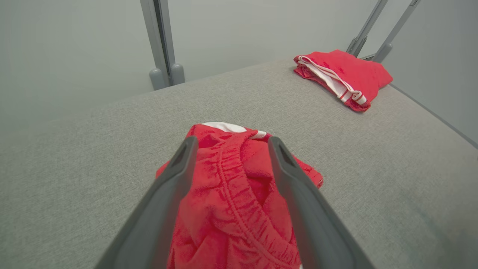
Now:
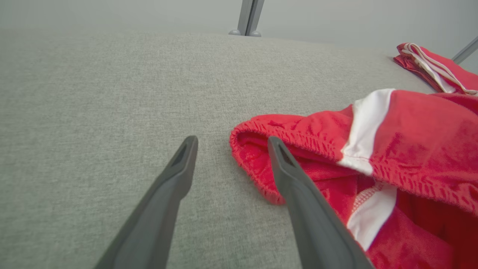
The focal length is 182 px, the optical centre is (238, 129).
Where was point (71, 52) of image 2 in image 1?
out of view
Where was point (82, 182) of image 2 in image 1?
out of view
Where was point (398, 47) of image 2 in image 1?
[294, 59]
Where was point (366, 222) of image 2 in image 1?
out of view
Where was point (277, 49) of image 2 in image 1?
[180, 105]
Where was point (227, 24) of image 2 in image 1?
[144, 68]
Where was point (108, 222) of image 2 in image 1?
out of view
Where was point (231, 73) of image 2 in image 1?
[131, 161]
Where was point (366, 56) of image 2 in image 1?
[268, 78]
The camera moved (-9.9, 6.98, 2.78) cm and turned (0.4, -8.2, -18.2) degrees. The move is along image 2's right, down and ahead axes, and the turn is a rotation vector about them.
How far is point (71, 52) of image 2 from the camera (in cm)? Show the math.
In image 1: out of view, so can't triangulate
Depth: about 20.3 cm
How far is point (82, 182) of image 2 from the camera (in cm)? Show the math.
In image 1: out of view, so can't triangulate
Depth: about 12.0 cm
